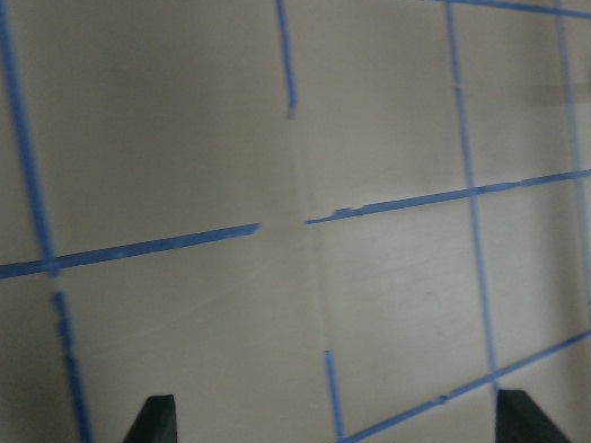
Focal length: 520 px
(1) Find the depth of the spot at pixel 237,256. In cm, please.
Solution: Its depth is about 48.7 centimeters.
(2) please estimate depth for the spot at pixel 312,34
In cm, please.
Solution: Approximately 52.7 centimeters.
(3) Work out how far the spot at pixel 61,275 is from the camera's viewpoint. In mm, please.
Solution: It's roughly 407 millimeters from the lens.
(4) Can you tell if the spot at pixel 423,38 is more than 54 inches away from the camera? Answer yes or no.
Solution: no
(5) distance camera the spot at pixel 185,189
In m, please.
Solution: Looks like 0.459 meters.
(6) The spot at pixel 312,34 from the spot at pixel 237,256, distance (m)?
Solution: That's roughly 0.237 meters.
